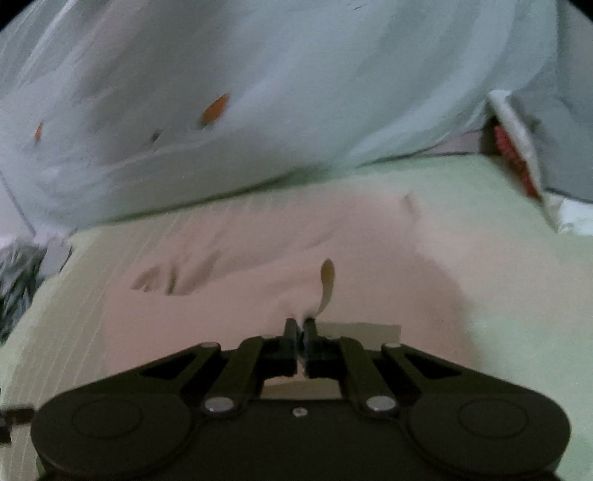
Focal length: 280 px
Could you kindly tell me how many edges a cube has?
Twelve edges
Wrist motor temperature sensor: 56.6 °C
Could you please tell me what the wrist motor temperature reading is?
56.6 °C
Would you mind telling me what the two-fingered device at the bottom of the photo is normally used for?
Grasping and holding objects
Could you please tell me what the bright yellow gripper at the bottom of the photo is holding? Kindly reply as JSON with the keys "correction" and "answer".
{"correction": "The gripper is black, not bright yellow.", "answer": "It appears to be pinching a piece of pink fabric."}
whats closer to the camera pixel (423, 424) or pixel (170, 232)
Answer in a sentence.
I'd say pixel (423, 424).
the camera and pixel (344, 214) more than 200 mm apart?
yes
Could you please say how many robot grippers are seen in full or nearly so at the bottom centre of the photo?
One
